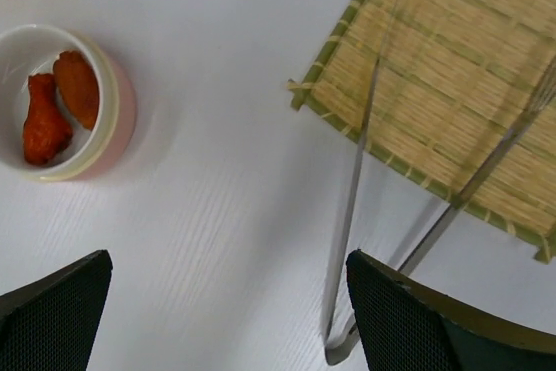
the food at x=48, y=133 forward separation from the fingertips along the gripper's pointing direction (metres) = 0.147
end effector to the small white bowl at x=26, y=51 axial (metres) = 0.202
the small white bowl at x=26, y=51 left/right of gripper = left
